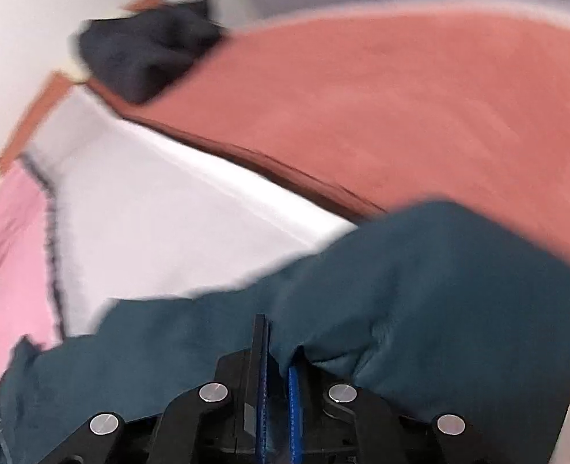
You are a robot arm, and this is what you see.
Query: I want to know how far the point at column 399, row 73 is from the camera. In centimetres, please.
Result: 36.1 centimetres
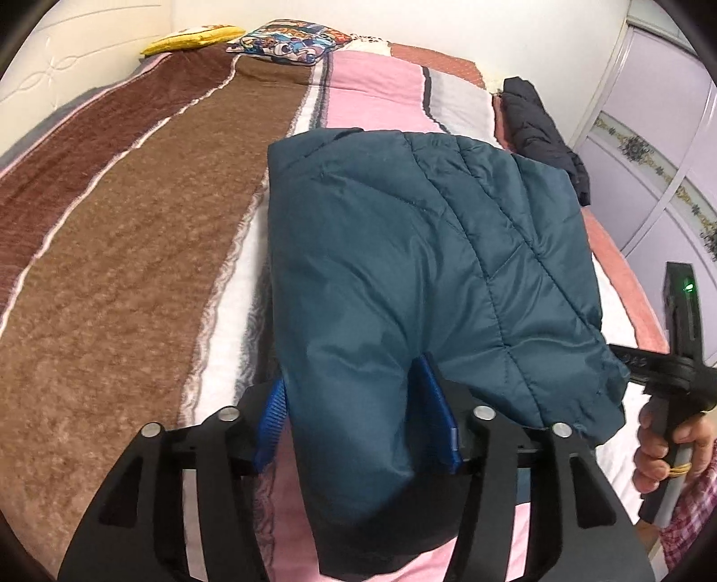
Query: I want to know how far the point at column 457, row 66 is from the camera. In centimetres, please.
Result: 91.2 centimetres
